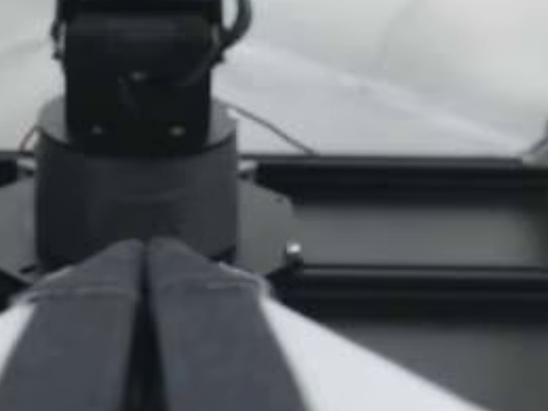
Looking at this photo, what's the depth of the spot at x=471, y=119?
97.7 cm

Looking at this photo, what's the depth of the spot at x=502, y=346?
74.3 cm

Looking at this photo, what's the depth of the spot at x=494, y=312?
77.7 cm

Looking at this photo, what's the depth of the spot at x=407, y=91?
96.5 cm

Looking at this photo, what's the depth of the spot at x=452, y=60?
95.8 cm

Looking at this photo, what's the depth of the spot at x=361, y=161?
93.2 cm

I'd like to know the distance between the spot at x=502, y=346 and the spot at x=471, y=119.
27.3 cm

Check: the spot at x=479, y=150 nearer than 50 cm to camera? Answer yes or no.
no

